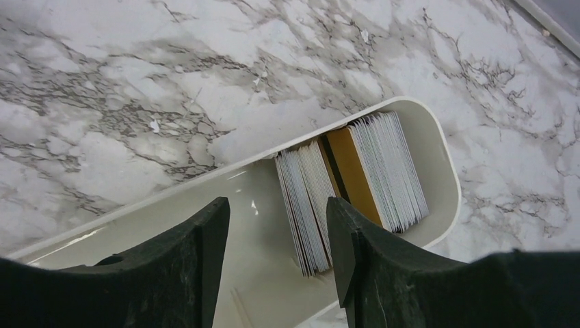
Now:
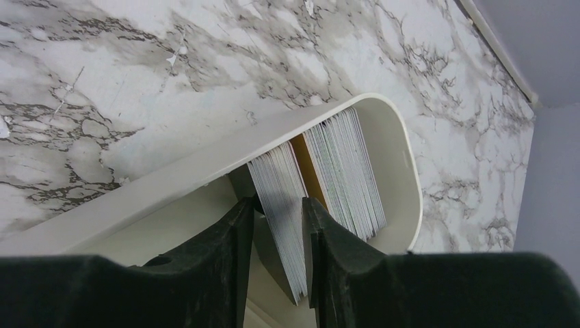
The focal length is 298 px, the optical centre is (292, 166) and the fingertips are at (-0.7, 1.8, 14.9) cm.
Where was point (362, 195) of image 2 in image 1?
[404, 186]
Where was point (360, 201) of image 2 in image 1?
[402, 191]
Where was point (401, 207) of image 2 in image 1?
[440, 197]
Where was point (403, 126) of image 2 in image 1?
[439, 127]
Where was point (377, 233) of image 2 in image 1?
[420, 221]
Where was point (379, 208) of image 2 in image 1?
[422, 199]
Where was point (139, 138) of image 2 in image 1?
[232, 136]
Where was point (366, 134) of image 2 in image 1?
[407, 133]
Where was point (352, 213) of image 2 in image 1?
[394, 200]
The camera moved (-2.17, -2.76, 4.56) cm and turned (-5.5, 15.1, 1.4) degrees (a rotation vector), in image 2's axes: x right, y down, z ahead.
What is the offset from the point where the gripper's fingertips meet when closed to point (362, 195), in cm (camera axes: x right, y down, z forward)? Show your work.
Same point in image 1: (404, 186)
Lens distortion: small
Without the rotation = (404, 186) rotated by (5.5, -15.1, -1.4) degrees = (321, 155)
Parallax in x = 321 - 362 = -41 px
Pixels from centre = 321 - 292 = 29 px
Depth = (focal length · move right - pixels from centre · move ahead) / parallax = (298 · (-2.17) - 29 · 4.56) / (-41) = (-646.66 - 132.24) / (-41) = -778.9 / (-41) = 19.0 cm
Right of the camera = (x - centre x) · depth / focal length = (362 - 292) · 19.0 / 298 = 4.5 cm
Down from the camera = (y - centre y) · depth / focal length = (195 - 166) · 19.0 / 298 = 1.8 cm
From the fingertips = (right, down, depth) - fingertips = (4.5, 1.8, 19.0) - (-0.7, 1.8, 14.9) = (5.2, 0.0, 4.1) cm
Would closing now pinch that exact spot? no
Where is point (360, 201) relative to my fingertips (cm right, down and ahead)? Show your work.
Same point in image 1: (402, 191)
Lens distortion: small
Without the rotation = (402, 191) rotated by (5.5, -15.1, -1.4) degrees = (319, 160)
Parallax in x = 319 - 360 = -41 px
Pixels from centre = 319 - 292 = 27 px
Depth = (focal length · move right - pixels from centre · move ahead) / parallax = (298 · (-2.17) - 27 · 4.56) / (-41) = (-646.66 - 123.12) / (-41) = -769.78 / (-41) = 18.8 cm
Right of the camera = (x - centre x) · depth / focal length = (360 - 292) · 18.8 / 298 = 4.3 cm
Down from the camera = (y - centre y) · depth / focal length = (201 - 166) · 18.8 / 298 = 2.2 cm
From the fingertips = (right, down, depth) - fingertips = (4.3, 2.2, 18.8) - (-0.7, 1.8, 14.9) = (5.0, 0.4, 3.9) cm
Would closing now pinch that exact spot? no
